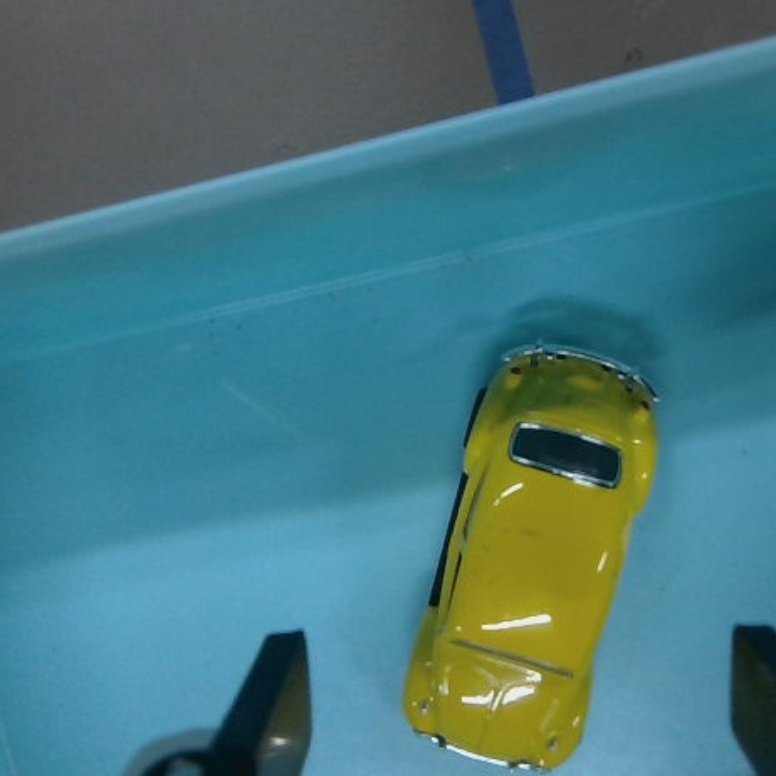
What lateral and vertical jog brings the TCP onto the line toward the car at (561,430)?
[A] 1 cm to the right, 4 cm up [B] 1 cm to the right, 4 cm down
[A]

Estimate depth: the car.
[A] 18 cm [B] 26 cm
[A]

